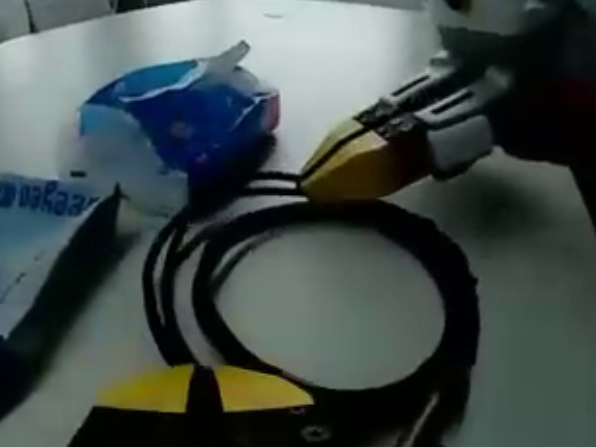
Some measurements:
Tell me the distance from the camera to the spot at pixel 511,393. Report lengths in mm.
Depth: 133 millimetres.
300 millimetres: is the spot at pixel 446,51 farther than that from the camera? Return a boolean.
false
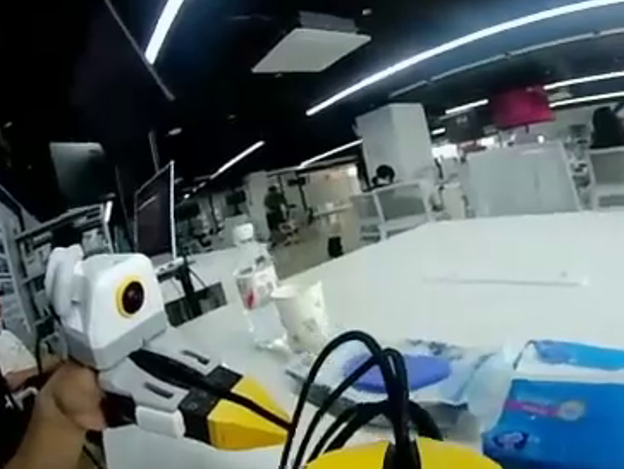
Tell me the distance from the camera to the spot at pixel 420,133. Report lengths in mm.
Depth: 4997 millimetres.
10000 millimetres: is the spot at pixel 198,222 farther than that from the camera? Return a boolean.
false
